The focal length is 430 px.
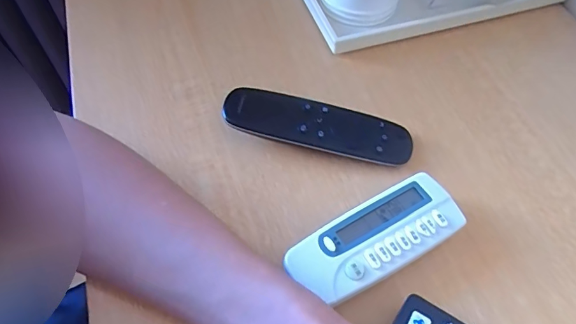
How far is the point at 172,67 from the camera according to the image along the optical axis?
1.193ft

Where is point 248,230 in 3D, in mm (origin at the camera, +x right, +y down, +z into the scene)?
(-26, 45, 287)

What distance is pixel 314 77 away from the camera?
37.0 centimetres

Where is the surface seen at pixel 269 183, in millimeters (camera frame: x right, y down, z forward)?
(-13, 16, 310)

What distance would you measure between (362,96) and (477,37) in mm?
136

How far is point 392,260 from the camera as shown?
255 mm

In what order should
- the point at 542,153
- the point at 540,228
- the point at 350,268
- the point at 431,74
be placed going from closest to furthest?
the point at 350,268 < the point at 540,228 < the point at 542,153 < the point at 431,74

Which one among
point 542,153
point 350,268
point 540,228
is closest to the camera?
point 350,268

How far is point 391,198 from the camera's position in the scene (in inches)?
10.96

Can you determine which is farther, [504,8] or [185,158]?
[504,8]

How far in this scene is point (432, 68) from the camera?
0.37m

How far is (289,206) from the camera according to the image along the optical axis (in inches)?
11.78

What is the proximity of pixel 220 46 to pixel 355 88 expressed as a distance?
0.385 feet

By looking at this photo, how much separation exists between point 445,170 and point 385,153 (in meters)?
0.05

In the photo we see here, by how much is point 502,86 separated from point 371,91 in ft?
0.37

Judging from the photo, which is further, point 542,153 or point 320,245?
point 542,153

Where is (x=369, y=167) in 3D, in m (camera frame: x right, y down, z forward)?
(0.059, 0.004, 0.314)

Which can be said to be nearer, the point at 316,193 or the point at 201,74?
the point at 316,193

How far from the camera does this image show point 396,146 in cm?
31.5

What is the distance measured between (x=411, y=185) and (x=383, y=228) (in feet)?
0.12

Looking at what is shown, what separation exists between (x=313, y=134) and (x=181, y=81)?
126 mm

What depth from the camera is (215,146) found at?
324mm

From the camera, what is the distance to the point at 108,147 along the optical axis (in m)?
0.27
